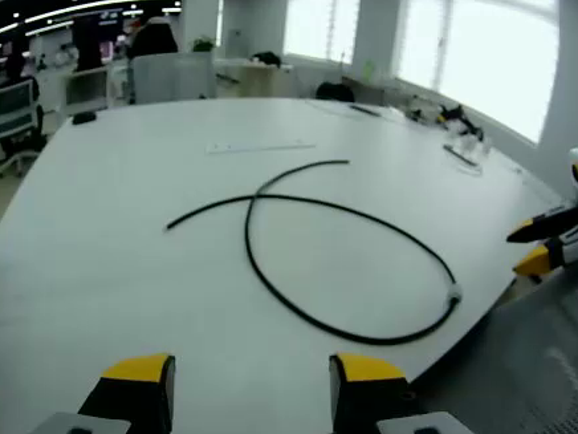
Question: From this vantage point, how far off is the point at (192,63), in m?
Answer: About 1.239m.

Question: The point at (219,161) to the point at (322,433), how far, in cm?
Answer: It's about 52.5cm.

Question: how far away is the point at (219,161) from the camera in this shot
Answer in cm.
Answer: The point at (219,161) sits about 57.5cm away.

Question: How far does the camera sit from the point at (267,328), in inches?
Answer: The point at (267,328) sits about 10.6in away.

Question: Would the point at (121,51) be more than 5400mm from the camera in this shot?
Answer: No.

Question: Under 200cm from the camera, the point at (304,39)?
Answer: No.

